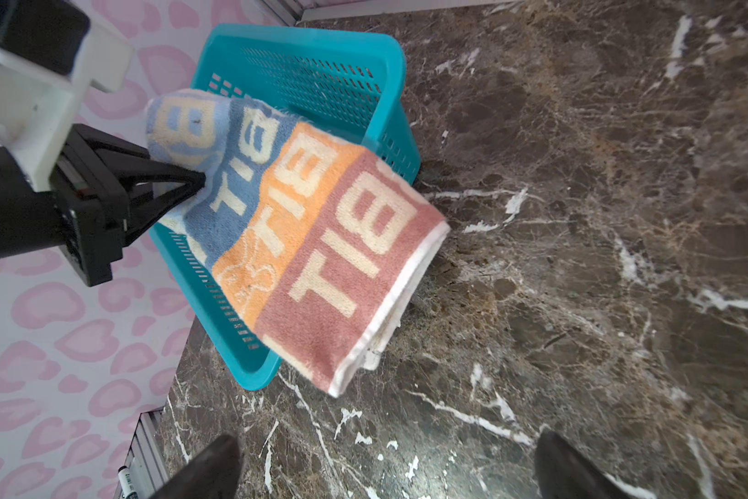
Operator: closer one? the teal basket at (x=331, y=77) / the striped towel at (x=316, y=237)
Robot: That would be the striped towel.
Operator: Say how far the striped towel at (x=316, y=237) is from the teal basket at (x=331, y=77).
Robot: The distance is about 16.1 centimetres.
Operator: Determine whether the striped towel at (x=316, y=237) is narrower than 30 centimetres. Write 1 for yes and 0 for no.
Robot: 1
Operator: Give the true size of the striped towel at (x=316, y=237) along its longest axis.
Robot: 24.0 centimetres.
